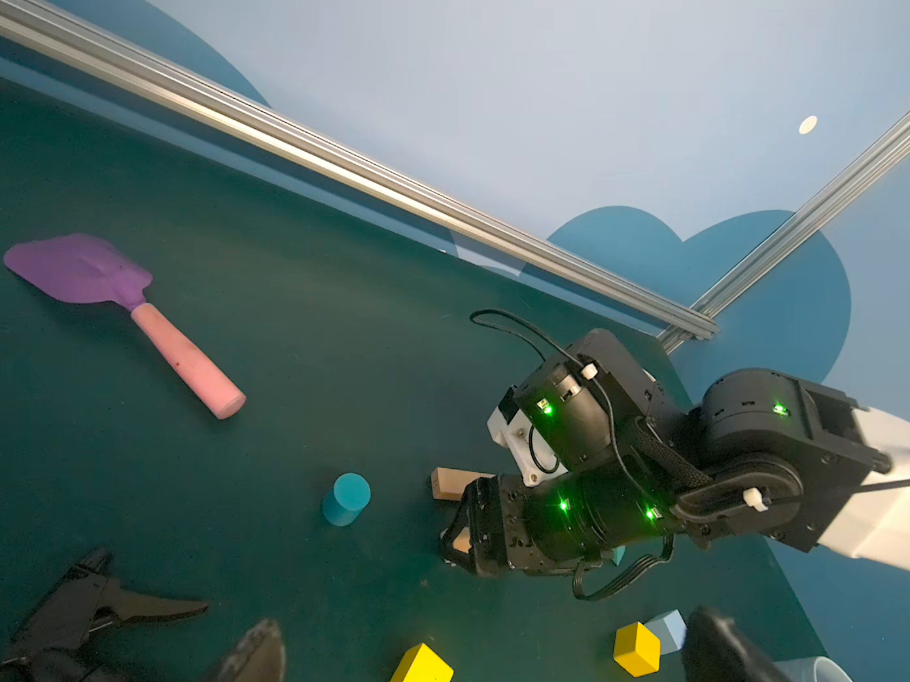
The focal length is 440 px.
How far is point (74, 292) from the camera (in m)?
0.320
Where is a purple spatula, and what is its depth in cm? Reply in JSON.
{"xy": [74, 266], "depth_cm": 33.0}
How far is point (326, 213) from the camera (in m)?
0.562
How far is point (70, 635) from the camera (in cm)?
22.7
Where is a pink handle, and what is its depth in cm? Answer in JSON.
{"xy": [197, 369], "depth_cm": 33.4}
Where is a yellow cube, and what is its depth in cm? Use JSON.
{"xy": [423, 675], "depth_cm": 30.0}
